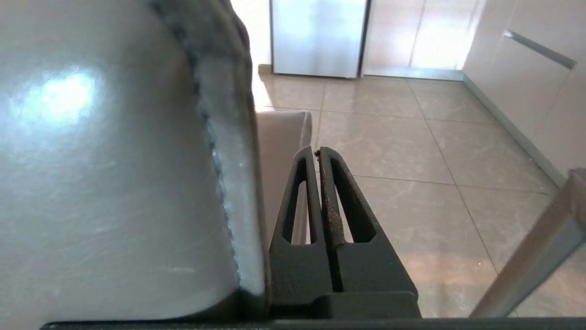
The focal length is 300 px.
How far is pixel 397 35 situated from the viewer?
2133 mm

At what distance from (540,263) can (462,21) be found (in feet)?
6.836

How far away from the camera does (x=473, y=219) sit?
111.7 centimetres

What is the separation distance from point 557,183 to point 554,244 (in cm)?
109.6

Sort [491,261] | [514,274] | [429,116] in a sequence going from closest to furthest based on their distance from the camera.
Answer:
[514,274] → [491,261] → [429,116]

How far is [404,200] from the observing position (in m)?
1.203

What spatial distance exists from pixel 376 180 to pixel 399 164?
7.25 inches

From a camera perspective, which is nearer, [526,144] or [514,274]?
[514,274]

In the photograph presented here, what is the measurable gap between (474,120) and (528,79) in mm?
374

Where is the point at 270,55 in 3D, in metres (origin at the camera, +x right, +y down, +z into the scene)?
(-0.205, -0.852, 2.273)

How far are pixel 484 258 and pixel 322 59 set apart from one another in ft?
5.558

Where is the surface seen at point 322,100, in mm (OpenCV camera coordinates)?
(174, -437, 1972)

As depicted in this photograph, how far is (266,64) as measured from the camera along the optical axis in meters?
2.320

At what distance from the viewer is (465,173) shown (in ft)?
4.432

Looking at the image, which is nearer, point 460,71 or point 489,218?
point 489,218

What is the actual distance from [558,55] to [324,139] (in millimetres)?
1075

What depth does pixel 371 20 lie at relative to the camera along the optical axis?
210.0 centimetres

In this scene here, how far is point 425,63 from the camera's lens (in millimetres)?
2207

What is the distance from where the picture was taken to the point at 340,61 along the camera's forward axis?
7.162 ft

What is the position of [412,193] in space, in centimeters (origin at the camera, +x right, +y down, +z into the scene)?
(48.3, 11.3, 123.5)

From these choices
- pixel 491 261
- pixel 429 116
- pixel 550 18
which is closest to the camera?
pixel 491 261

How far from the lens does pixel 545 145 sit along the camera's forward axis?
1289mm
